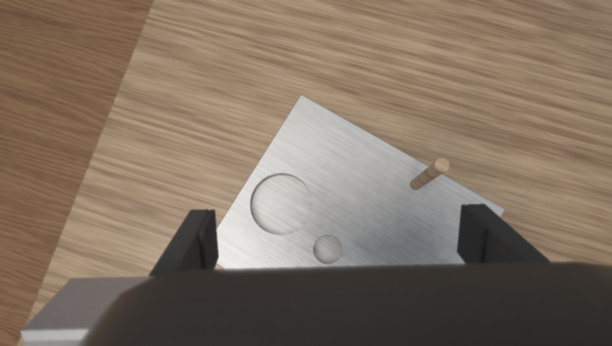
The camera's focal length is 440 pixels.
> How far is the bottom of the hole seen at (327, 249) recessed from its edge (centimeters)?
Approximately 0.6 centimeters.
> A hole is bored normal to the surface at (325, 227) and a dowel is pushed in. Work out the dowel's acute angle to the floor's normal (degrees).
Approximately 0 deg.
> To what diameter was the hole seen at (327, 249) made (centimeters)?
Approximately 1.5 centimeters.
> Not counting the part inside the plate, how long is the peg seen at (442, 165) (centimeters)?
Approximately 5.3 centimeters.
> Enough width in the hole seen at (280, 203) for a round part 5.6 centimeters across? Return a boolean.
False
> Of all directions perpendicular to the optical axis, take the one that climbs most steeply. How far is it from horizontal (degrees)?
Approximately 10 deg.
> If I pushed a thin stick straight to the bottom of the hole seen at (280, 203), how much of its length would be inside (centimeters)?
Approximately 0.7 centimeters.
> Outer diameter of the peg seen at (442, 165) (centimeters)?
Approximately 0.6 centimeters.
